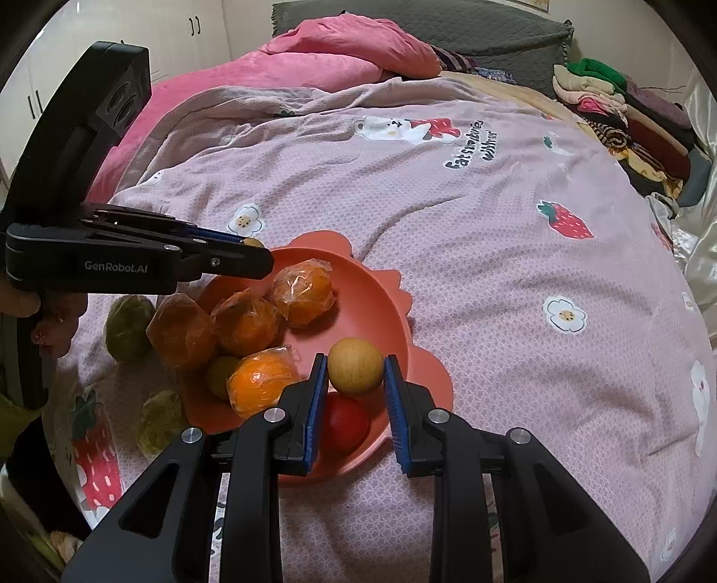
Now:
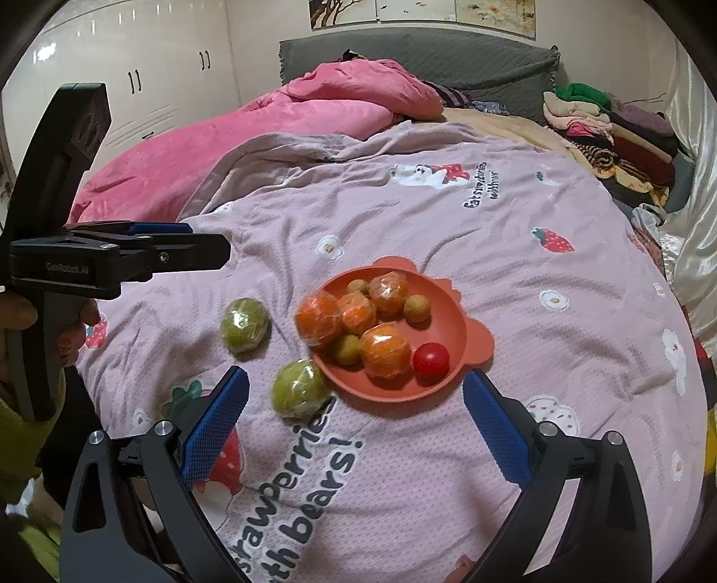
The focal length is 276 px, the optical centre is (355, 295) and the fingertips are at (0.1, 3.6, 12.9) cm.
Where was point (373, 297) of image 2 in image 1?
[275, 298]
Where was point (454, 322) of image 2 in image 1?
[395, 348]
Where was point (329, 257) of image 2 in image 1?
[242, 234]
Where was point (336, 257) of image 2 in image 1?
[252, 233]
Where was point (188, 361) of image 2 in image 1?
[87, 367]
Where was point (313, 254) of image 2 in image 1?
[224, 231]
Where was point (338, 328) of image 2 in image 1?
[203, 350]
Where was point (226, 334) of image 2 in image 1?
[105, 339]
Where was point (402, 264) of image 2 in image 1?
[333, 245]
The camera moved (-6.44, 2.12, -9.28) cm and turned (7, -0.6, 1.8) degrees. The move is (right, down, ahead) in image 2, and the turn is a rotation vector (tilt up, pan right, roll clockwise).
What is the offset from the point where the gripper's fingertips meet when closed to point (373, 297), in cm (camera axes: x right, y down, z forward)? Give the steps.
Match in image 1: (275, 298)
Lens distortion: small
Corrected for the turn = (275, 298) rotated by (-7, 0.6, -1.8) degrees = (278, 334)
Disparity in x = 278 − 373 = -95 px
Pixels from centre = 278 − 355 = -77 px
Depth = (focal length × move right − pixels from centre × move ahead) ÷ disparity = (276 × (-6.44) − (-77) × (-9.28)) ÷ (-95) = (-1777.44 − 714.56) ÷ (-95) = -2492 ÷ (-95) = 26.2 cm
Right of the camera = (x − centre x) × depth ÷ focal length = (373 − 355) × 26.2 ÷ 276 = 1.7 cm
Down from the camera = (y − centre y) × depth ÷ focal length = (297 − 295) × 26.2 ÷ 276 = 0.2 cm
Offset = (right, down, depth) − fingertips = (1.7, 0.2, 26.2) − (0.1, 3.6, 12.9) = (1.6, -3.4, 13.3) cm
Between the fingers? no
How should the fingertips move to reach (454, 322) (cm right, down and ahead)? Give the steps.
Match in image 1: (395, 348)
Lens distortion: small
Corrected for the turn = (395, 348) rotated by (-7, 0.6, -1.8) degrees = (402, 383)
Disparity in y = 383 − 322 = 61 px
Pixels from centre = 383 − 295 = 88 px
Depth = (focal length × move down − pixels from centre × move ahead) ÷ disparity = (276 × 2.12 − 88 × (-9.28)) ÷ 61 = (585.12 − (-816.64)) ÷ 61 = 1401.76 ÷ 61 = 23.0 cm
Right of the camera ≈ 8.7 cm
Down from the camera ≈ 2.4 cm
Offset = (right, down, depth) − fingertips = (8.7, 2.4, 23.0) − (0.1, 3.6, 12.9) = (8.6, -1.2, 10.1) cm
Between the fingers? no
